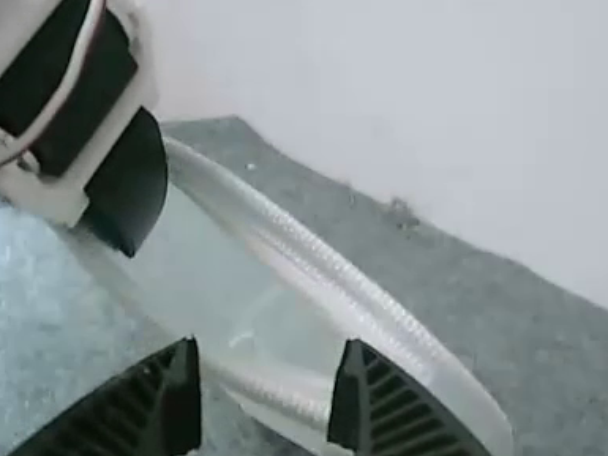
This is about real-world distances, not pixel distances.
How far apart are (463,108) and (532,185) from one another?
0.074 m

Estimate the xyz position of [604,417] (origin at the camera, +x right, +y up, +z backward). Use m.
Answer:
(0.139, -0.088, -0.344)

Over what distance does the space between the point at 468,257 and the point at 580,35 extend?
14.9 cm

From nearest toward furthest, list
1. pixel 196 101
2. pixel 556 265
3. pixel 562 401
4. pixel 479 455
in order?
pixel 479 455
pixel 562 401
pixel 556 265
pixel 196 101

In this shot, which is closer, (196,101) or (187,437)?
(187,437)

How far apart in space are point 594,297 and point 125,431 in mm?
407

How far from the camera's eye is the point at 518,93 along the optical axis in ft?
1.555

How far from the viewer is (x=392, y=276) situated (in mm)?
430

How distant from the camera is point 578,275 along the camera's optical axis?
1.505 ft

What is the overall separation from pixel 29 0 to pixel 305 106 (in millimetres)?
491

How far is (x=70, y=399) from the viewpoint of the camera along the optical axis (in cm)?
32.2

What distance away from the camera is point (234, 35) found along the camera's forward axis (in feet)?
2.224

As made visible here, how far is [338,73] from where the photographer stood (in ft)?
1.916

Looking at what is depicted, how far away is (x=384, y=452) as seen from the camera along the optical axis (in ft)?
0.321

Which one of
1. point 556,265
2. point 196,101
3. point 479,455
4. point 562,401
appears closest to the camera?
point 479,455

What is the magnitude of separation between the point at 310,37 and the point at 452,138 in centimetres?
16.5

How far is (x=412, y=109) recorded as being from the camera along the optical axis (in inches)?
21.05

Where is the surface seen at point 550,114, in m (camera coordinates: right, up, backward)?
(0.156, 0.072, -0.462)

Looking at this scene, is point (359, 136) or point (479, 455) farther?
point (359, 136)

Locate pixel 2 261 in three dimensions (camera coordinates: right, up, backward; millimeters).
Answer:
(-176, -19, -408)

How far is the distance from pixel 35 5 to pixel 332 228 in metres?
0.354

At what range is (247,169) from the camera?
1.780 ft

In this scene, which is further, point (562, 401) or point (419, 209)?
point (419, 209)
